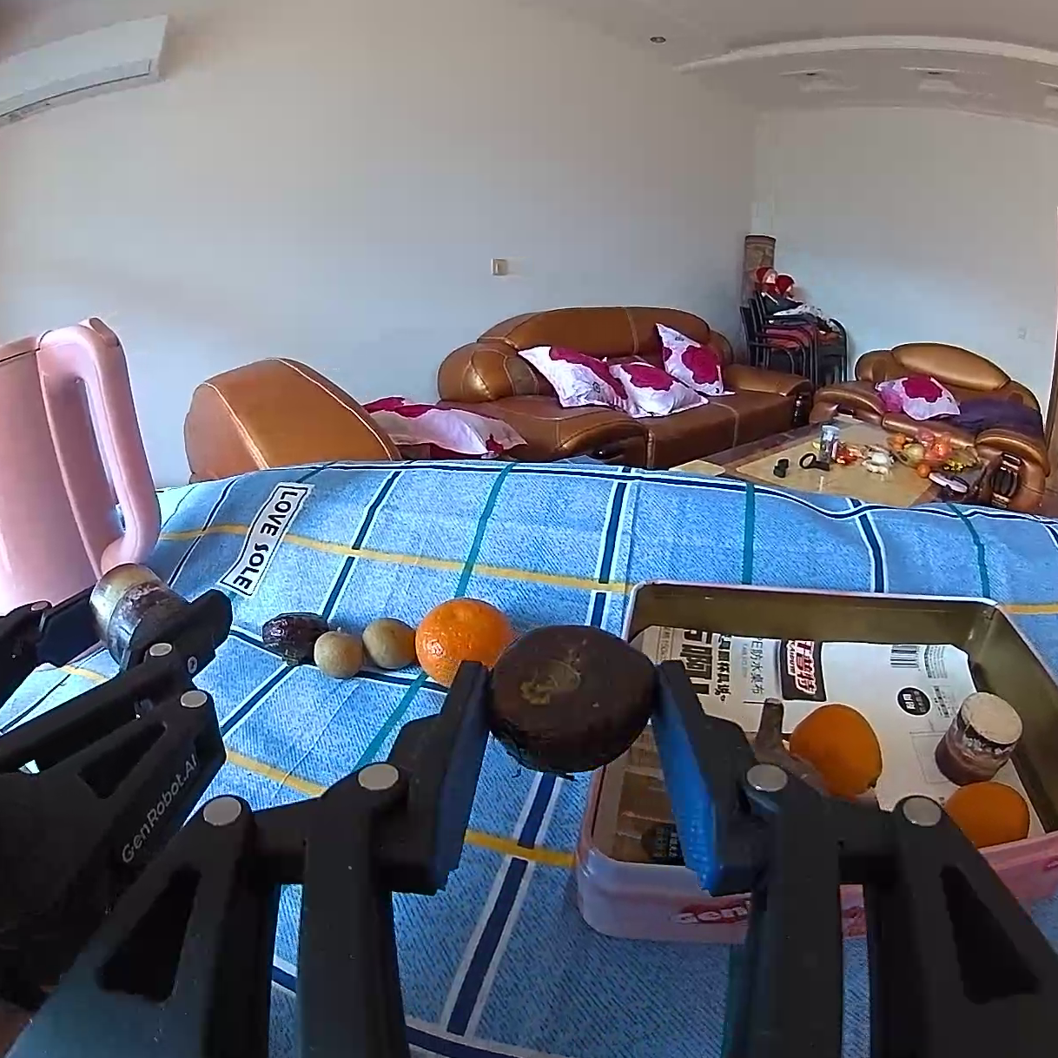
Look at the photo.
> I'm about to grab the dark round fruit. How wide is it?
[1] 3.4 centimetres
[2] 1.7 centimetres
1
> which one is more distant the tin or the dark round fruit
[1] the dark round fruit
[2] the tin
2
